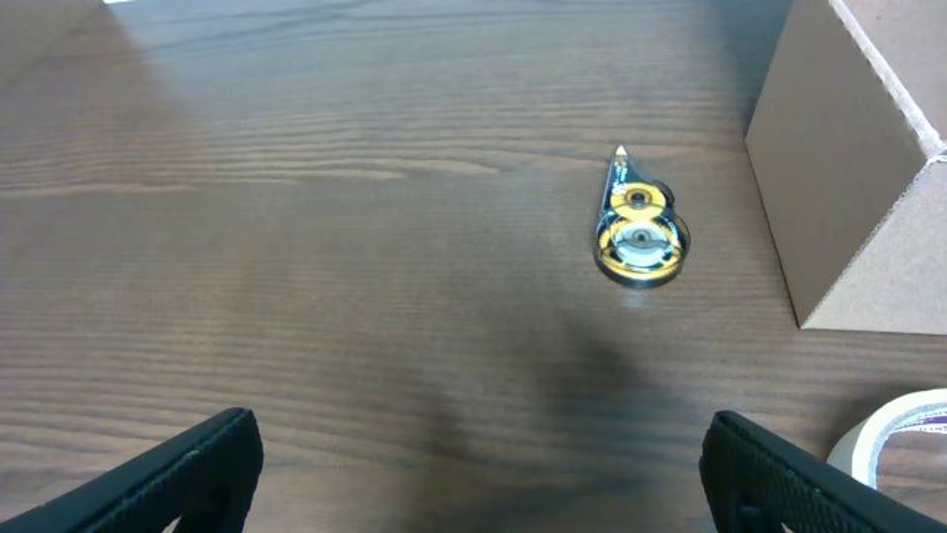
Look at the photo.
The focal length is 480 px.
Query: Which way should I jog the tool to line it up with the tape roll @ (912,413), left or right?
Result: right
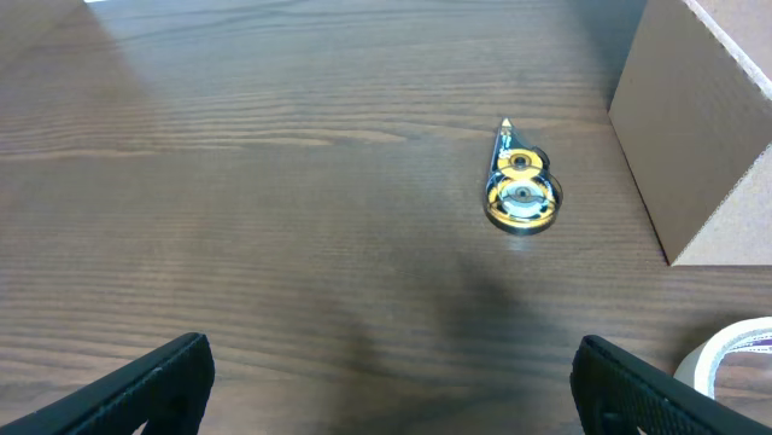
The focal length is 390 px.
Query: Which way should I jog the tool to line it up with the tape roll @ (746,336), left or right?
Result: right
